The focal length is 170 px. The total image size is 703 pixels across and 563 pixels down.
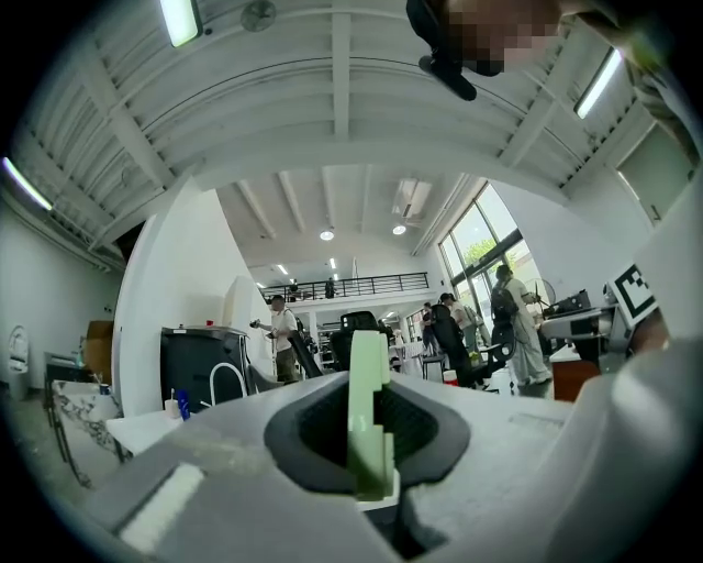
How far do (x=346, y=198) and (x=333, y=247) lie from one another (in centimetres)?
216.4

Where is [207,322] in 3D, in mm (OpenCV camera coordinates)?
(-1313, 324, 1142)

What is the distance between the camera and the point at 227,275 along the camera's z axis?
271.2 cm

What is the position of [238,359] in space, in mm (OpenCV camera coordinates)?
(-887, 552, 1033)

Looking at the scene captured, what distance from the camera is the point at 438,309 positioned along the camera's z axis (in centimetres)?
152.1

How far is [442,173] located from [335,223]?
4.337 metres

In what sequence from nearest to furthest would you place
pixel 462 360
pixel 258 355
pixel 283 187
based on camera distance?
pixel 462 360, pixel 258 355, pixel 283 187

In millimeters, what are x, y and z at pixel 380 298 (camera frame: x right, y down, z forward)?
(954, 512, 6547)

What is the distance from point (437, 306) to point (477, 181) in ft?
13.519

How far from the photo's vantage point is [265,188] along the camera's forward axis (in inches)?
184.32

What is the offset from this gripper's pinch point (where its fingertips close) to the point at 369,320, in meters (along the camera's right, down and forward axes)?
(0.096, 0.229, 1.210)

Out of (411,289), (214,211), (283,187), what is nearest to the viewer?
(214,211)

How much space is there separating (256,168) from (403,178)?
441.0 cm

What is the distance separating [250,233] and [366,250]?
5.111 m

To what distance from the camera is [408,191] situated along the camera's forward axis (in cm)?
456.8

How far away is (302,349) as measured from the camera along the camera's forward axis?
2.456 feet

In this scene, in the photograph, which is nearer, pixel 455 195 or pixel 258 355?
pixel 258 355

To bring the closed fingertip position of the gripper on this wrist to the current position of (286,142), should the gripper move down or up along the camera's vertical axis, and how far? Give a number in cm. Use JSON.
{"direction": "up", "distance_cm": 121.3}

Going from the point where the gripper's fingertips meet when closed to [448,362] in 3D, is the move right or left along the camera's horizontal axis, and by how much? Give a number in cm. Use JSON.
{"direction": "right", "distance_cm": 87.0}

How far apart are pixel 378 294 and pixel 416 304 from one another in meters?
1.797

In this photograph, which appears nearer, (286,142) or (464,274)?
(286,142)

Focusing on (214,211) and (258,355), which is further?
(258,355)

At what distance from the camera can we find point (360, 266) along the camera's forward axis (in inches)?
273.57

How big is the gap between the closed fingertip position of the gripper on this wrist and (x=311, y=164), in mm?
1556

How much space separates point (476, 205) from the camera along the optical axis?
12.848 ft

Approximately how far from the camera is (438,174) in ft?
13.929

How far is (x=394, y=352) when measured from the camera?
268.9 centimetres
